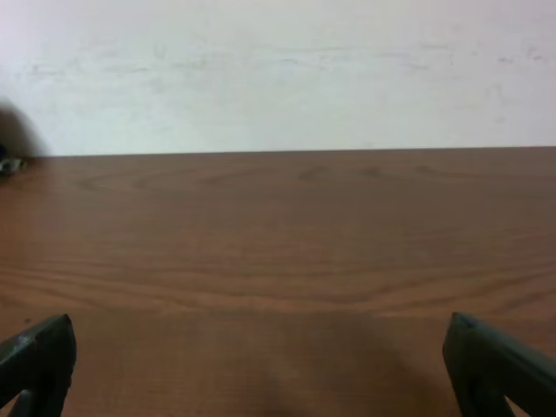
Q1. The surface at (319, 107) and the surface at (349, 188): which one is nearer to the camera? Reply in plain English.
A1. Between the surface at (319, 107) and the surface at (349, 188), the one more in the foreground is the surface at (349, 188).

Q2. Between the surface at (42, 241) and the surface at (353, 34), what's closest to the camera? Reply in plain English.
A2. In the comparison between the surface at (42, 241) and the surface at (353, 34), the closer to the camera is the surface at (42, 241).

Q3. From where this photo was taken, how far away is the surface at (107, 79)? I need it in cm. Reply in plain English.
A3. Along the camera's viewing axis, the surface at (107, 79) is 57.1 centimeters out.

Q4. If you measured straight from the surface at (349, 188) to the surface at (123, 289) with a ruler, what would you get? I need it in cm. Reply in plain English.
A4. The distance from the surface at (349, 188) to the surface at (123, 289) is 30.2 centimeters.

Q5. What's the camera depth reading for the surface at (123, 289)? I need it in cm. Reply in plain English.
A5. The depth of the surface at (123, 289) is 34.8 centimeters.

